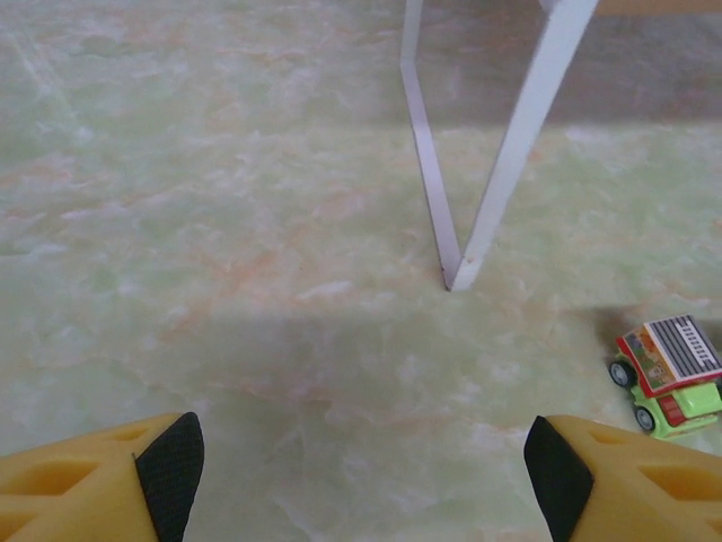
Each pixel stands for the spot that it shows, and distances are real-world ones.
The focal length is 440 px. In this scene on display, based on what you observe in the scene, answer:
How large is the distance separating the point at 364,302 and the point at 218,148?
149 millimetres

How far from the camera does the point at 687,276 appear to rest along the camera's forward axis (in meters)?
0.258

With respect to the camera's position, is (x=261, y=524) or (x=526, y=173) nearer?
(x=261, y=524)

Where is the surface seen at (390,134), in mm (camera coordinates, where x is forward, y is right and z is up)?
(309, 21, 95)

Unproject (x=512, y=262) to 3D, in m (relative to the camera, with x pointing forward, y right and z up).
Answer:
(0.259, 0.089, 0.005)

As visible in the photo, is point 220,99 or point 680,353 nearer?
point 680,353

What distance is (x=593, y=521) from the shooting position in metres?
0.070

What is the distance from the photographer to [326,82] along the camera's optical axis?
13.17 inches

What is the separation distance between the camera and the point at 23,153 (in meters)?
0.287

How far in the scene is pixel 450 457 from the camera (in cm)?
20.3

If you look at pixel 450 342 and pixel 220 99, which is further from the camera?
pixel 220 99

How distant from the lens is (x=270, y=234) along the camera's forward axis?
262 mm

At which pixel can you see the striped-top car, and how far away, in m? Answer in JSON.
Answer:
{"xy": [668, 373], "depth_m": 0.191}

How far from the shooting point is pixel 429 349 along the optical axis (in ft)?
0.752

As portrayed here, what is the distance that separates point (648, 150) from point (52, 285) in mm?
390

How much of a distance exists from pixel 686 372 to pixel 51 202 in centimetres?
34.9

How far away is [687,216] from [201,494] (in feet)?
1.057

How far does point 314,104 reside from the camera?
0.321 meters
